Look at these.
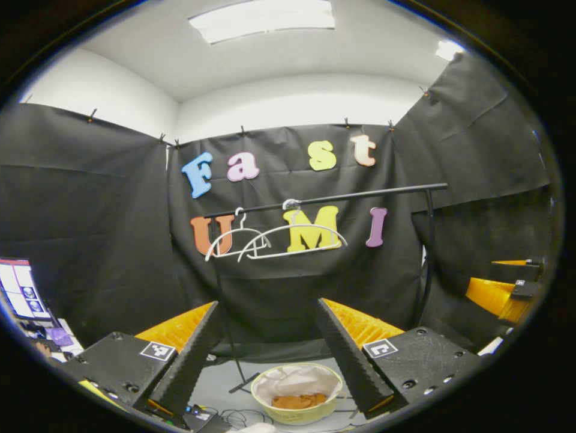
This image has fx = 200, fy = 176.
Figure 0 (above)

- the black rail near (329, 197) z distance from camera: 0.53 m
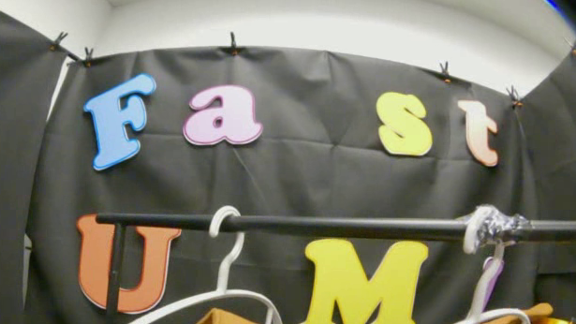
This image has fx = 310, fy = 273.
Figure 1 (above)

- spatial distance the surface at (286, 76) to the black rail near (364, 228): 0.75 m
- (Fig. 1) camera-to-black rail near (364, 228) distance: 0.21 m
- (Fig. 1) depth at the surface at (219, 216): 0.25 m
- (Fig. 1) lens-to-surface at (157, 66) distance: 0.85 m
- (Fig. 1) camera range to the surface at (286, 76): 0.88 m
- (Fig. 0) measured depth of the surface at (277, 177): 1.16 m
